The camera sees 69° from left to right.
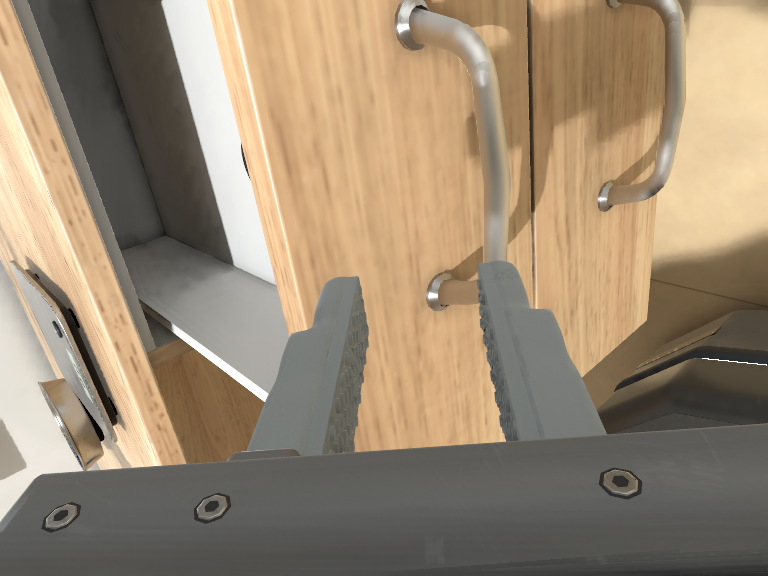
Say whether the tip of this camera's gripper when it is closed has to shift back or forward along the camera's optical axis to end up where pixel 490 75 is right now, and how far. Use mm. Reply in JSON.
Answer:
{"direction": "forward", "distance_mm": 54}

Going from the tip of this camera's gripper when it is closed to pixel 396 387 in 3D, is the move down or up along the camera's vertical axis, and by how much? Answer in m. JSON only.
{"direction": "down", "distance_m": 0.048}

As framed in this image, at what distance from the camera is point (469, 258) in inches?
11.98

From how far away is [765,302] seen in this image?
2.520 feet

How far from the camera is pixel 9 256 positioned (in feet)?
2.748

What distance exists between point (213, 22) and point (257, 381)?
0.898 ft

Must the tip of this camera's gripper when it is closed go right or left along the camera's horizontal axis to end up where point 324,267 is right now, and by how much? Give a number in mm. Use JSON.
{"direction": "left", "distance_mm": 36}

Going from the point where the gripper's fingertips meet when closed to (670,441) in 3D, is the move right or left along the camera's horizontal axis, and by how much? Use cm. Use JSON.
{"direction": "right", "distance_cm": 2.5}

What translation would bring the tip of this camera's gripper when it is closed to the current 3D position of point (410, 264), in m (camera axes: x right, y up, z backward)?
(0.002, 0.015, -0.111)

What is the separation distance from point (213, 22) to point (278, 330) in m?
0.313

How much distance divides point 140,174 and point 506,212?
0.616 meters

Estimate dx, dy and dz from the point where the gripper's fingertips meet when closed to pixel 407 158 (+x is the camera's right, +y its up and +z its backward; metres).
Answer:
(0.000, 0.062, -0.092)

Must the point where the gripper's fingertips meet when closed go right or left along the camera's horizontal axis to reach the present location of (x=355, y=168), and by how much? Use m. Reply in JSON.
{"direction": "left", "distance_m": 0.023}

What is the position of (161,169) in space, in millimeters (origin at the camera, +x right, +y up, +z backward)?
(-269, 143, -679)

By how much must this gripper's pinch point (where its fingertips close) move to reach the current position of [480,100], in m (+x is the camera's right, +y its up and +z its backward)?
(0.027, 0.077, -0.058)

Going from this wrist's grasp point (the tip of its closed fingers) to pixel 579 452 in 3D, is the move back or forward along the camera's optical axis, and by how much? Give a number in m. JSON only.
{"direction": "back", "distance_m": 0.092}

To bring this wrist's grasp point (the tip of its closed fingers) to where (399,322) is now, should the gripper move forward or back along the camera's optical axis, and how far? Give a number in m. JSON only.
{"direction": "forward", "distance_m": 0.116}

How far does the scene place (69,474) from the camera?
0.081 meters

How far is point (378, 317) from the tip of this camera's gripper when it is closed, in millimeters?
107

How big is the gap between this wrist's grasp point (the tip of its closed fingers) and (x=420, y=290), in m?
0.121
